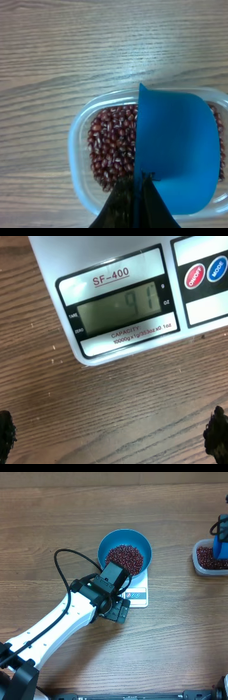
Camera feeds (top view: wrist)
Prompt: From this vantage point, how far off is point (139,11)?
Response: From the lens, point (139,11) is about 230mm away.

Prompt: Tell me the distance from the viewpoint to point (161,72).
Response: Point (161,72) has a depth from the camera of 235mm.

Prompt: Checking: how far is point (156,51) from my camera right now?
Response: Point (156,51) sits 233mm from the camera.

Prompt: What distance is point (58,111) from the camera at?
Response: Point (58,111) is at a depth of 261mm.

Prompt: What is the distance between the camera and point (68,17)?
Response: The distance from the camera to point (68,17) is 243mm.

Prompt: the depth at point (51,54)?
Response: The z-distance from the camera to point (51,54) is 252mm.

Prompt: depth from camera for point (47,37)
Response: The distance from the camera to point (47,37) is 250mm.

